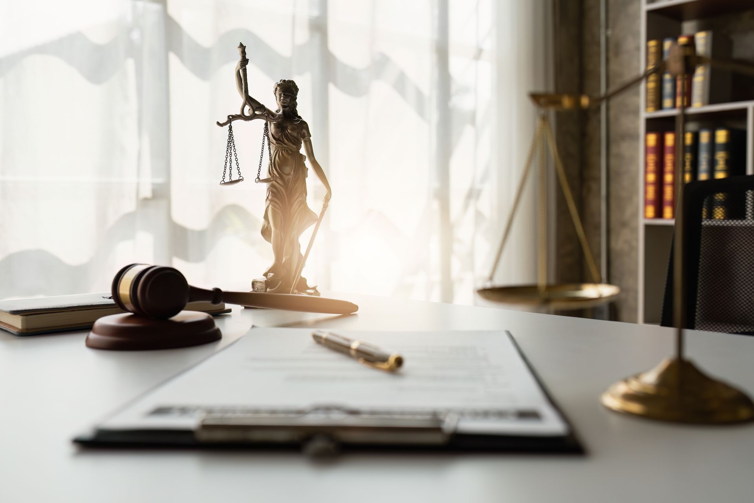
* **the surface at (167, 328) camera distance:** 62.7 cm.
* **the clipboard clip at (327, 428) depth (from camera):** 43.2 cm.
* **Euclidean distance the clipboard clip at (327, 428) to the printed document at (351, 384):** 6.1 cm.
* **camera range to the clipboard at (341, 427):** 42.9 cm.
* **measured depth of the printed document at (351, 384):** 49.0 cm.
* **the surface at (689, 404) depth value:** 45.0 cm.
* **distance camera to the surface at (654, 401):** 45.5 cm.
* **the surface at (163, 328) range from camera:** 62.6 cm.
